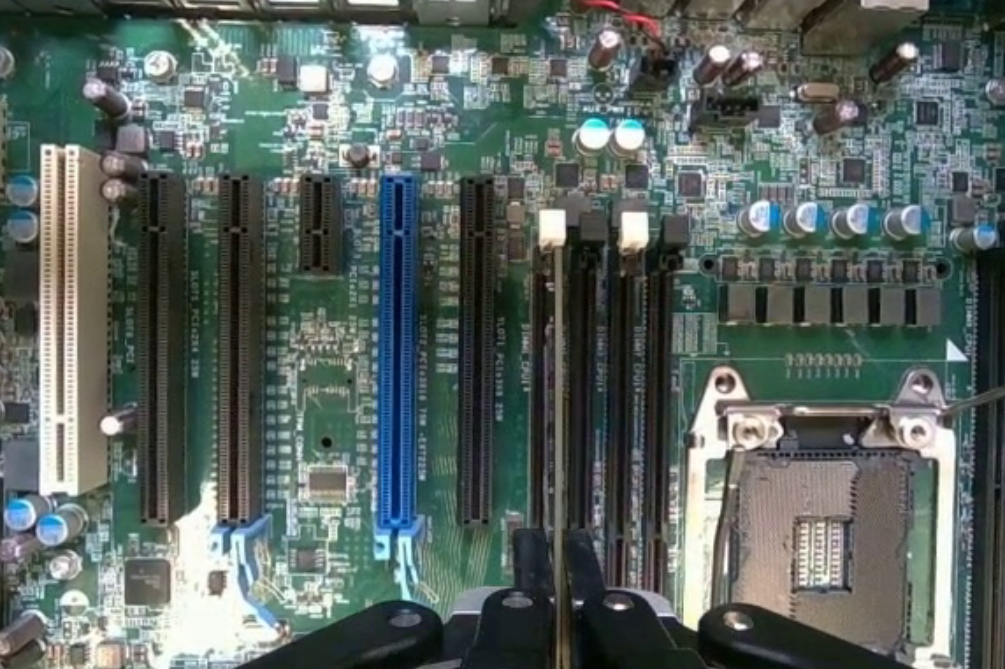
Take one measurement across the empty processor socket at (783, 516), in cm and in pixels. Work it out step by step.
Physical size: about 7.7 cm
Endpoints: (685, 515), (952, 520)
Apparent size = sqrt((952 - 685)^2 + (520 - 515)^2) = 267 px
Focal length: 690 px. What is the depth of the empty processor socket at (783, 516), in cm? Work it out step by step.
Depth = focal length * physical size / apparent size = 690 * 7.7 / 267 = 19.9 cm
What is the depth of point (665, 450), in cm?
18.7
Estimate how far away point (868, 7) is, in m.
0.161
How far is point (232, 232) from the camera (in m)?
0.176
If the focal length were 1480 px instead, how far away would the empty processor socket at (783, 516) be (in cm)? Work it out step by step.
Depth = focal length * physical size / apparent size = 1480 * 7.7 / 267 = 42.7 cm
